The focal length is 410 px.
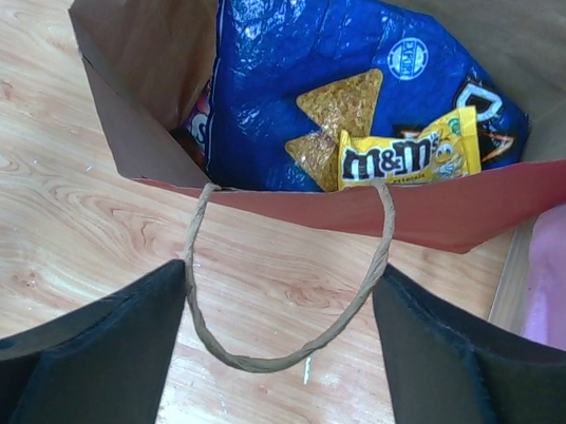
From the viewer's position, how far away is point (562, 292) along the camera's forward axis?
202 millimetres

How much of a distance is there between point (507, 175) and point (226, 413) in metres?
0.350

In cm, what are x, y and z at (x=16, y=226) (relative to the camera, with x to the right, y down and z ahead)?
(-29.5, 1.6, 45.9)

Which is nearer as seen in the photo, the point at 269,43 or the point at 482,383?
the point at 482,383

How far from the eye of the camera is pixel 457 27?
30.1 cm

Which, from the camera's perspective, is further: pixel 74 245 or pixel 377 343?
pixel 74 245

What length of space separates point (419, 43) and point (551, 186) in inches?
5.74

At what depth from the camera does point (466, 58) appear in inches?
11.67

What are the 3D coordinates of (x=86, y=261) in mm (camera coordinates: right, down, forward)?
(-211, 53, 445)

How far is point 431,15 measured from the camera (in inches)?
11.81

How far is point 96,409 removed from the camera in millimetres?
80

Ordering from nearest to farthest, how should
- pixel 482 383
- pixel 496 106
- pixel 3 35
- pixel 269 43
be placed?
pixel 482 383 → pixel 269 43 → pixel 496 106 → pixel 3 35

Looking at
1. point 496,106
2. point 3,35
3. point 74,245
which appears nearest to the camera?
point 496,106

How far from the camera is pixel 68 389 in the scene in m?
0.070

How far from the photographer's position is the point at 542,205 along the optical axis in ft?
0.752

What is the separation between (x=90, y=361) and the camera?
3.06 inches

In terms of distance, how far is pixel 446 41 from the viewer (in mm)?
291

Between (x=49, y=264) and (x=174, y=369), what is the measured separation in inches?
7.06

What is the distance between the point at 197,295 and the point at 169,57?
0.233 meters

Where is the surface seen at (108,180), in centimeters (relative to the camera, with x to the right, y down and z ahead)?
(-19.3, -3.4, 45.9)

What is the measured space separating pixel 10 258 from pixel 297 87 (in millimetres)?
372

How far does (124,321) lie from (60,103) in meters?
0.471

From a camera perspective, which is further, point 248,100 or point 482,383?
point 248,100
